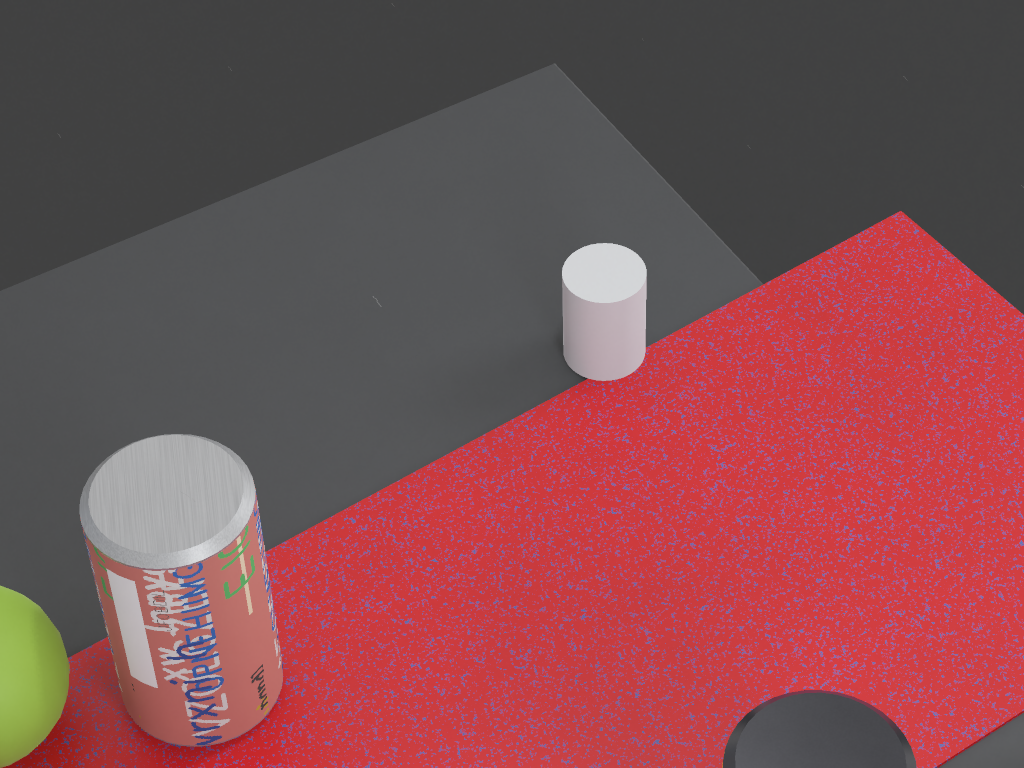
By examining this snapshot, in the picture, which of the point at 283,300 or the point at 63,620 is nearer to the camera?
the point at 63,620

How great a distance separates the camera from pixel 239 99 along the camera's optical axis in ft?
8.950

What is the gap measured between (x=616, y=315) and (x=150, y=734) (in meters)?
0.274

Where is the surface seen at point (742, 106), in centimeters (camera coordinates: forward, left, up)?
(269.9, -24.2, 29.2)

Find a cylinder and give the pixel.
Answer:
[604, 311]

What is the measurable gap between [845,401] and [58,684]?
37.3 centimetres

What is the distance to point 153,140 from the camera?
2.688m

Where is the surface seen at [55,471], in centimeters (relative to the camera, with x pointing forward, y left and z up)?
(113.3, 20.1, -3.9)

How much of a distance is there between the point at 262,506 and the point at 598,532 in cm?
14.7

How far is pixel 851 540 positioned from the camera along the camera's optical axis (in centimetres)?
109.3

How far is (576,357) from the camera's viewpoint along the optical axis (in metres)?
1.155

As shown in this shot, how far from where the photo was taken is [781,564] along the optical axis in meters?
1.085

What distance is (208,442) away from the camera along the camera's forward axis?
977 millimetres

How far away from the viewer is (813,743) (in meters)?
0.877

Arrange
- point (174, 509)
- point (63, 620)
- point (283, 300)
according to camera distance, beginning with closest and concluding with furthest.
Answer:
point (174, 509), point (63, 620), point (283, 300)

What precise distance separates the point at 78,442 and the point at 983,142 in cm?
167.6

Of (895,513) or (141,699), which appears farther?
(895,513)

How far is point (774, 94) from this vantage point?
8.892ft
